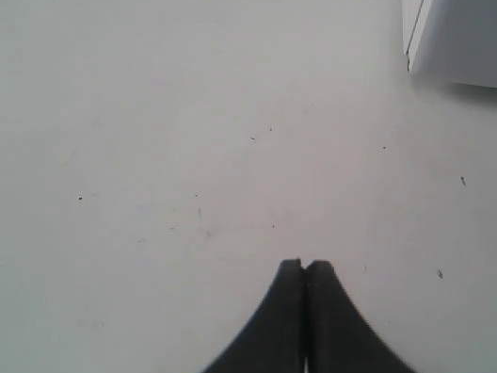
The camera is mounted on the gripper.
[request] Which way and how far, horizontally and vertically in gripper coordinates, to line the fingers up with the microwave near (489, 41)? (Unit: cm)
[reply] 12.3 cm to the right and 4.3 cm up
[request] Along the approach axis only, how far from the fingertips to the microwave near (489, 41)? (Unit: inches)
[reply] 8.4 in
